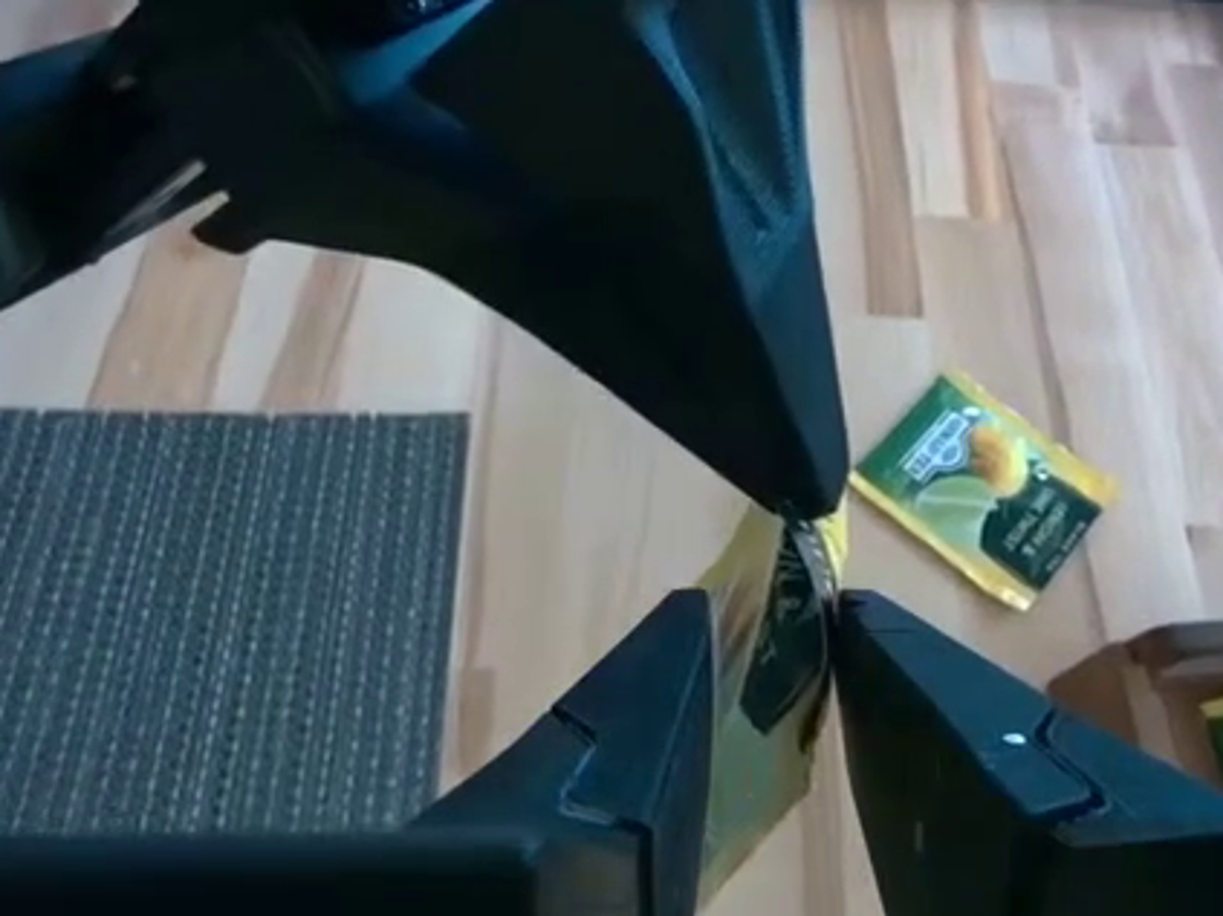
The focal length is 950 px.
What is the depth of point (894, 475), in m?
0.337
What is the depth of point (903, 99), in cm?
42.5
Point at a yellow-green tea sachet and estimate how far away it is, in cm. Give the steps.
Location: (972, 481)
Edge pixels: (901, 420), (1072, 553)
Size in pixels = √((1072 − 901)² + (553 − 420)²) = 217 px
True size ≈ 7.6 cm
Distance from the camera = focal length × true size / size in pixels = 950 × 7.6 / 217 = 33.3 cm
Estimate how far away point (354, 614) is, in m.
0.304
